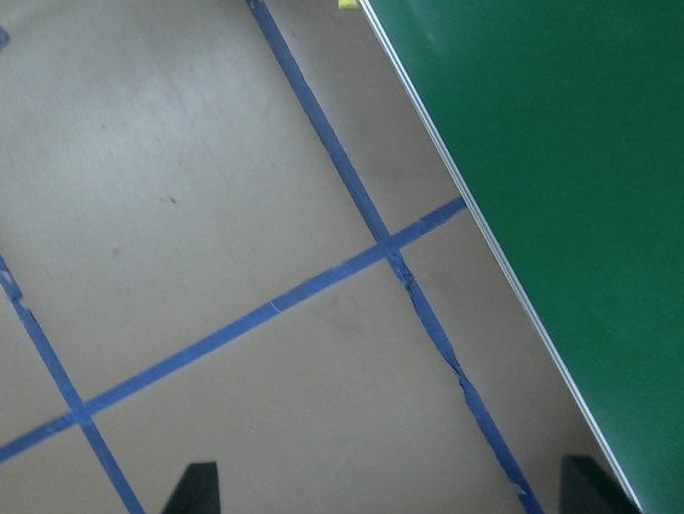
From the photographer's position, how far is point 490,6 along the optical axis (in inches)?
11.23

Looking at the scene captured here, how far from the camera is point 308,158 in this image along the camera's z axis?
0.369 metres

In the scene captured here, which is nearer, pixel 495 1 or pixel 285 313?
pixel 495 1

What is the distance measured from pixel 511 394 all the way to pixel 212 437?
203 millimetres

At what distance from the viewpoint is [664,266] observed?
0.932 feet

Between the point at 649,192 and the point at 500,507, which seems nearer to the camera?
the point at 649,192

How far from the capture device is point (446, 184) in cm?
36.2

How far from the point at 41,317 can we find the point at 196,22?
0.227m

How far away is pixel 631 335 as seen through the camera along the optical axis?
0.938 ft

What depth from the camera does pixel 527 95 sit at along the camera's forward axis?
286 mm

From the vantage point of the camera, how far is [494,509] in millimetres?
367

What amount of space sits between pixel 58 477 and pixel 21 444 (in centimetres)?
3.5

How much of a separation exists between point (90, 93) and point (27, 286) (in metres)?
0.140

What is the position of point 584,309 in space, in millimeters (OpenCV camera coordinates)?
(125, 27, 287)

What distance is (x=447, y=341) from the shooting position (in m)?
0.366

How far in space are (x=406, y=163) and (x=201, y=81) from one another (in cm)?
14.5

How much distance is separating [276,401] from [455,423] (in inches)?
4.74

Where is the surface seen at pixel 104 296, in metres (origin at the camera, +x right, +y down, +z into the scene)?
(-0.163, 0.027, 0.385)

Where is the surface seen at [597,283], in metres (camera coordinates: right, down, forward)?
(0.131, 0.013, 0.286)

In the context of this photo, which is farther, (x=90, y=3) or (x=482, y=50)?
(x=90, y=3)

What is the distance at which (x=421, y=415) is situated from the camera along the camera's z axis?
14.53 inches
